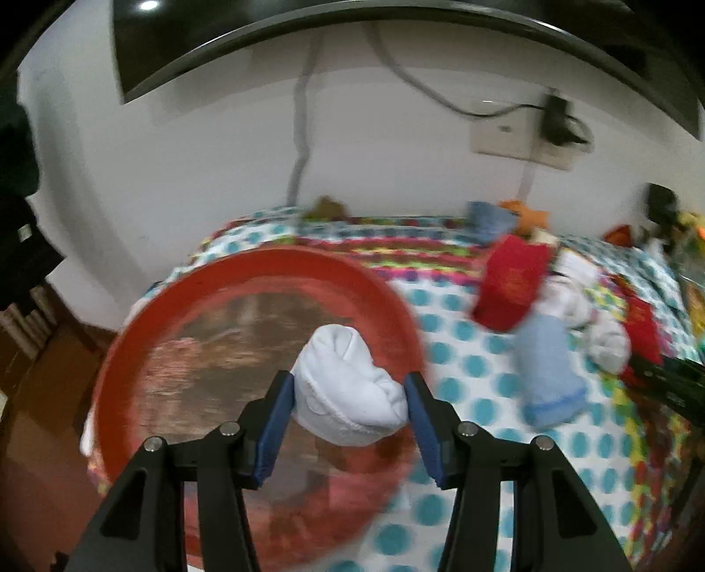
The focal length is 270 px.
The distance from the camera to pixel 406,77 is 26.0cm.
The depth gap between pixel 444,445 and the farther pixel 369,357 is 5.2cm.
From the lens, pixel 246,90 is about 29.3cm away.
